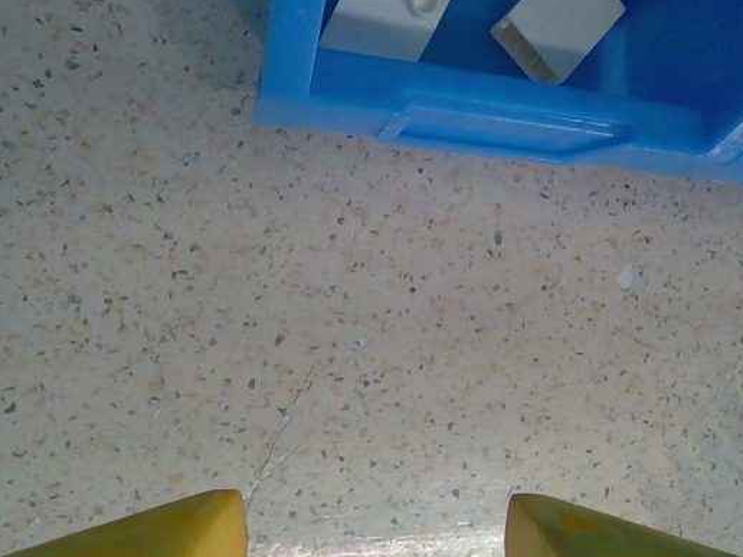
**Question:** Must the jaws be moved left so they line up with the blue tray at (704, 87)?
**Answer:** Nope.

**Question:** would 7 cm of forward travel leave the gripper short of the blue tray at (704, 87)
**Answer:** Yep.

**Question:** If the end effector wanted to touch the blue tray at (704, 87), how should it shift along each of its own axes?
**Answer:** Right: 10.5 cm / up: 5.8 cm / forward: 12.7 cm.

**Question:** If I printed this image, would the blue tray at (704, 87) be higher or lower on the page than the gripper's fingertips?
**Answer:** Higher.

